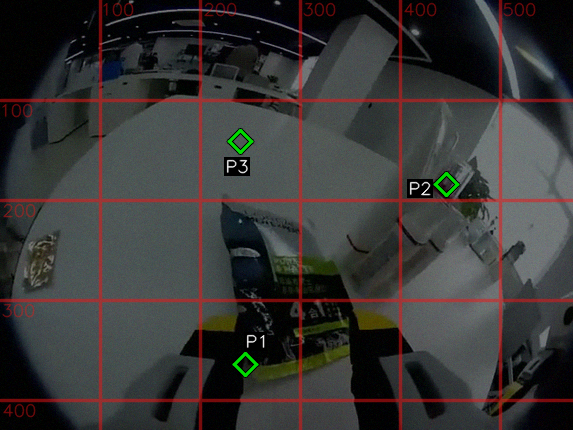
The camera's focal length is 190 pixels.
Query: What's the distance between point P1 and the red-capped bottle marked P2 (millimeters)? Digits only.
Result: 226
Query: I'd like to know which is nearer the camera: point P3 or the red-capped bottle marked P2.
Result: red-capped bottle marked P2
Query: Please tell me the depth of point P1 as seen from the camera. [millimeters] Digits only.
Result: 96
